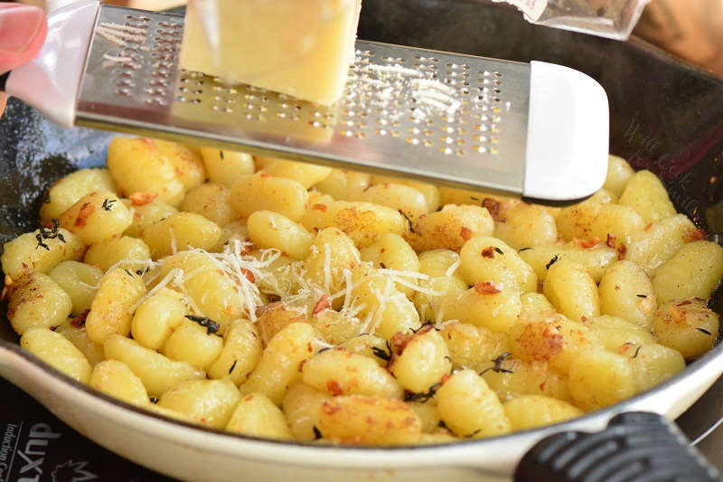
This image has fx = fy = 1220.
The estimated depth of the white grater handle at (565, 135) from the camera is 20.2 inches.
